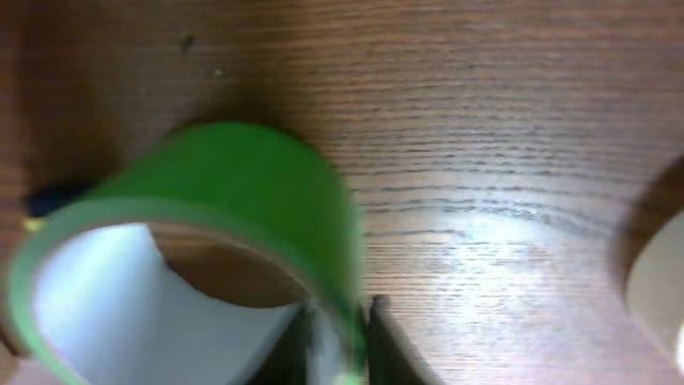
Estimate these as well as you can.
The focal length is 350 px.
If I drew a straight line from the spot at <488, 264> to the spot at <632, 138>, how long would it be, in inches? Straight line: 2.4 inches.
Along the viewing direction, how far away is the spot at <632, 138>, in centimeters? Somewhere near 10.7 centimeters.
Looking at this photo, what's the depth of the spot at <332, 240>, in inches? Approximately 3.5 inches.
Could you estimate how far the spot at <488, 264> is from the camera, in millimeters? I'd say 132 millimeters.
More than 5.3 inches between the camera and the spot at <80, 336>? No
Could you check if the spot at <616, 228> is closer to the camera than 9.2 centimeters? No
